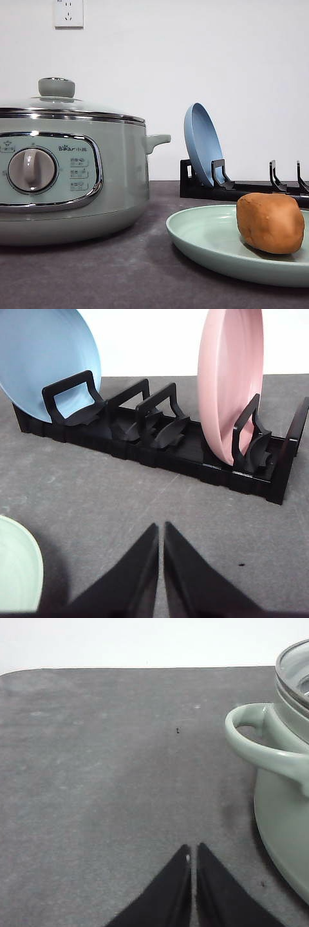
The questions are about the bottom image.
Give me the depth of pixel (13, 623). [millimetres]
Around 705 millimetres
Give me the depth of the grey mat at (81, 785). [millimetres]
Around 383 millimetres
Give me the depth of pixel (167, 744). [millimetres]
Around 447 millimetres
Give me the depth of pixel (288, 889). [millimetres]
Around 247 millimetres
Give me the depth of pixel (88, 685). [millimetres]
Around 654 millimetres
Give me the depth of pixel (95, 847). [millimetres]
Around 304 millimetres
